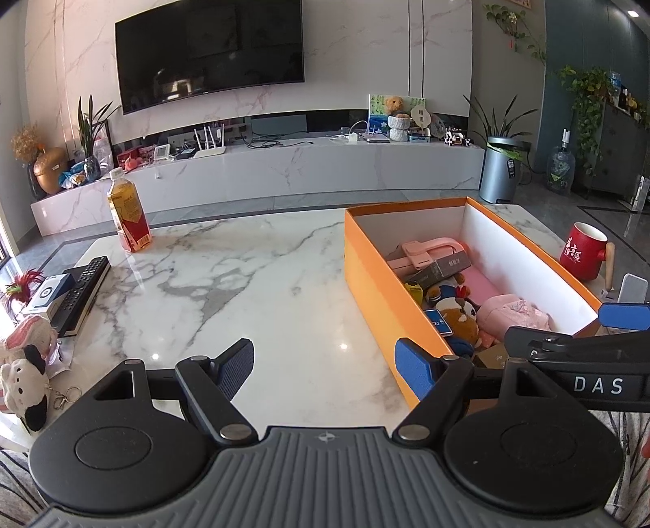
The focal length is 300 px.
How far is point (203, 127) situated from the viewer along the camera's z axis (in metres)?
1.676

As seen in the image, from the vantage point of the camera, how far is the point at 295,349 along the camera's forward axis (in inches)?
13.99

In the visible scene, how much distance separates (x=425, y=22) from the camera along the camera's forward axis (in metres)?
1.402

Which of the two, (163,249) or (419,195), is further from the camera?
(419,195)

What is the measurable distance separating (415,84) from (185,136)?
5.104 ft

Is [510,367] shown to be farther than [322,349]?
No

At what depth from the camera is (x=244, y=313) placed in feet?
1.334

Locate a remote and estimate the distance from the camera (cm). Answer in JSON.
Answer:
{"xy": [81, 292], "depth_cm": 40.4}

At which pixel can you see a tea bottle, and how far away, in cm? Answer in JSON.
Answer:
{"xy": [128, 219], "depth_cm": 51.4}

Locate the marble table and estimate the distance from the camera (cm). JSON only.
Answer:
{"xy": [252, 275], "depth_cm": 47.7}

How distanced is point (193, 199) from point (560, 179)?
282.9 centimetres

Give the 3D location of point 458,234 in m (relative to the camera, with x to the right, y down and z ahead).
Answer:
(0.224, -0.063, 0.476)

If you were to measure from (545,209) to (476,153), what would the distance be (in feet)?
2.112

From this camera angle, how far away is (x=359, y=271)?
374mm

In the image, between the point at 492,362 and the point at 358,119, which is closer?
the point at 492,362

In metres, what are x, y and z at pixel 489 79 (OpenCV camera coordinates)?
(1.193, -1.400, 1.647)

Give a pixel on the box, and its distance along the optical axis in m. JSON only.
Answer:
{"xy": [366, 292], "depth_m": 0.361}

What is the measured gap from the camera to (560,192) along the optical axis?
196.6 centimetres

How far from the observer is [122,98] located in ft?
4.528

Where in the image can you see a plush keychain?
(24,374)

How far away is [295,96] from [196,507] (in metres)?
1.991

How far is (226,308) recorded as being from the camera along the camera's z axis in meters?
0.416
